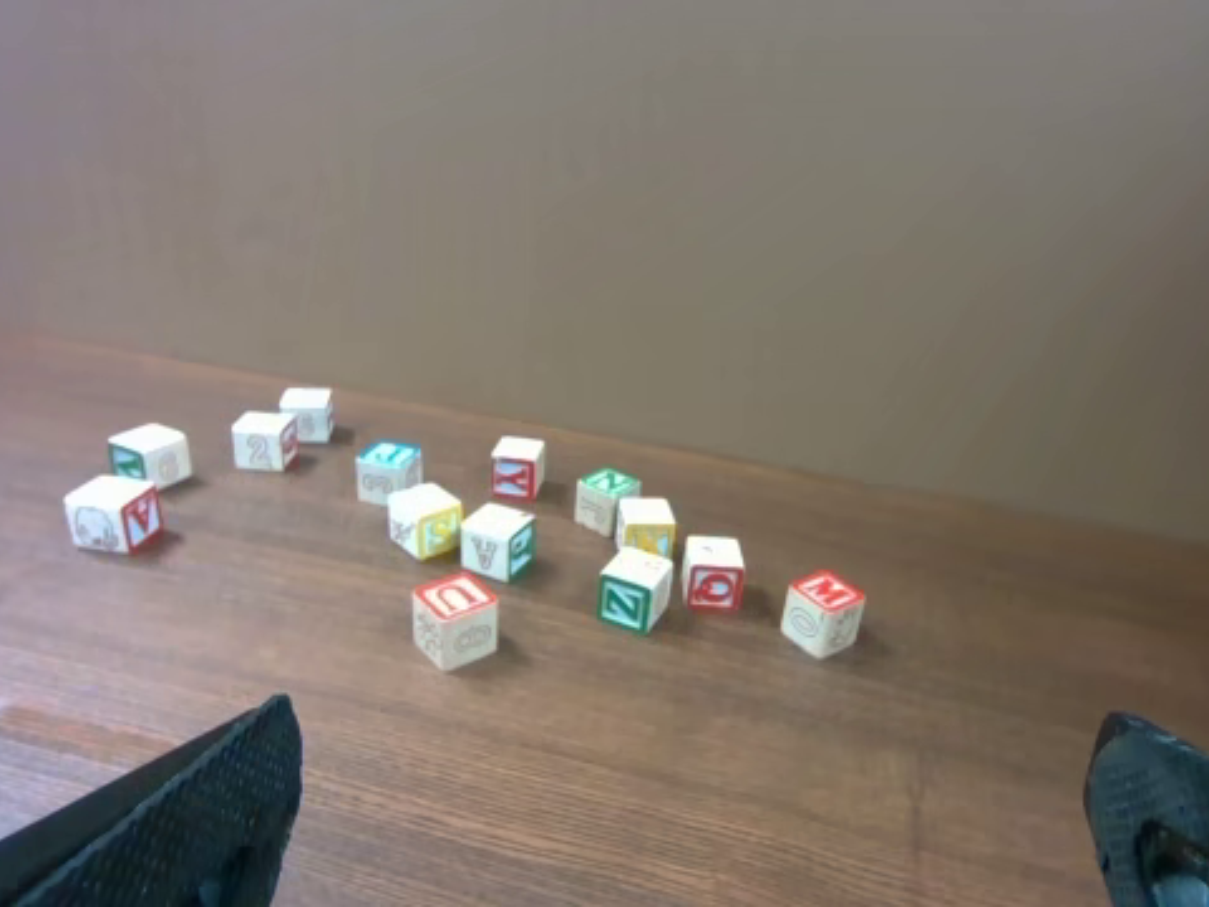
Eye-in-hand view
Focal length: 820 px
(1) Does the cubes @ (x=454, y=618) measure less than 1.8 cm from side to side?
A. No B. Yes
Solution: A.
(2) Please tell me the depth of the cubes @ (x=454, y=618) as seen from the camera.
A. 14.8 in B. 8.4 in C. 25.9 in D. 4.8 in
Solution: A.
